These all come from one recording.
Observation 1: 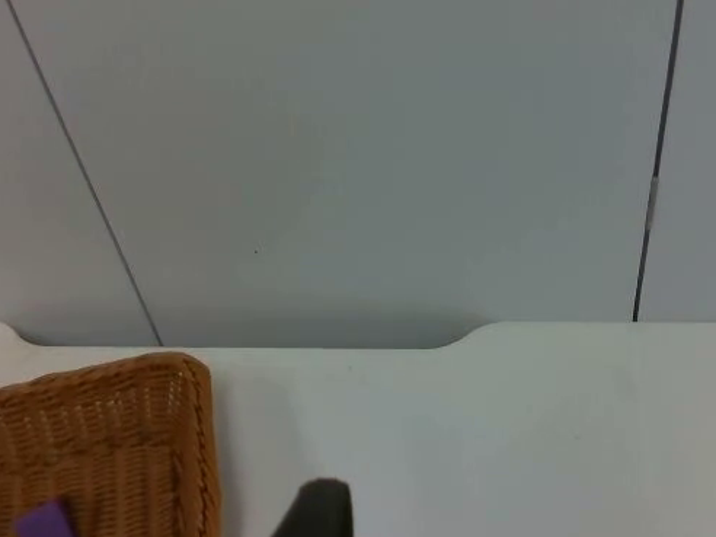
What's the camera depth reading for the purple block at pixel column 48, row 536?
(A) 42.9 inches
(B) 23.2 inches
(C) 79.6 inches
B

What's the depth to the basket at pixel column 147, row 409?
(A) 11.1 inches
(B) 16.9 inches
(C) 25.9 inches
C

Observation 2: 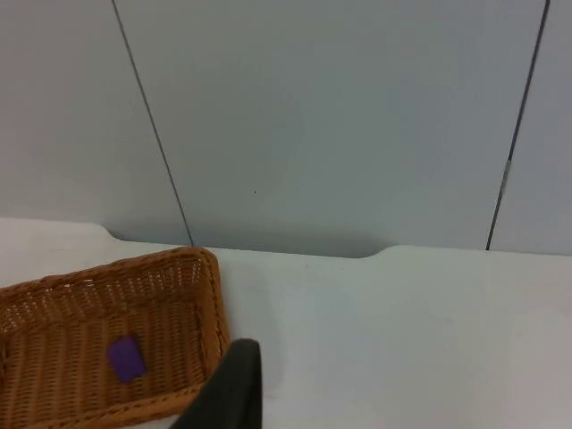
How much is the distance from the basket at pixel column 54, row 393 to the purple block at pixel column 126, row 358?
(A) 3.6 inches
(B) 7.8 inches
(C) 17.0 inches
A

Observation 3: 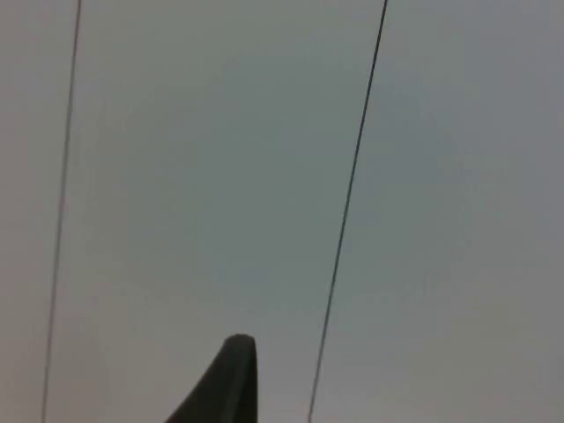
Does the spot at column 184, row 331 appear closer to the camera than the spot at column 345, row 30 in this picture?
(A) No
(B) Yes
A

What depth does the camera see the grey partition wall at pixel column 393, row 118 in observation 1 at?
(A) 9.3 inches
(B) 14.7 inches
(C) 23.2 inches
C

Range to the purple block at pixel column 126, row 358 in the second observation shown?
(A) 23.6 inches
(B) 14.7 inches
A

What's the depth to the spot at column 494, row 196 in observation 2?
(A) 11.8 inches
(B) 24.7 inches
B

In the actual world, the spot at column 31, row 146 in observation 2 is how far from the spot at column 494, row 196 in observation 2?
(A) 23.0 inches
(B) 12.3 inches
A

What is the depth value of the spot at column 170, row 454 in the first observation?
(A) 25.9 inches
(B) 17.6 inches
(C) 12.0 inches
A

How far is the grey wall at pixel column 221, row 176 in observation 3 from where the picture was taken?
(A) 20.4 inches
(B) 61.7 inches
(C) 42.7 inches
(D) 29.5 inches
D

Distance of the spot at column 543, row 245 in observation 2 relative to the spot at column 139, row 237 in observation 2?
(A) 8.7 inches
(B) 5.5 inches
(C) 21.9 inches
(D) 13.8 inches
C

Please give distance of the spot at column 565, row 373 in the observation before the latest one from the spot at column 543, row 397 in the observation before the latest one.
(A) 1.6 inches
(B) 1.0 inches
A

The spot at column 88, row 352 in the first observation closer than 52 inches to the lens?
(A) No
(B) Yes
B

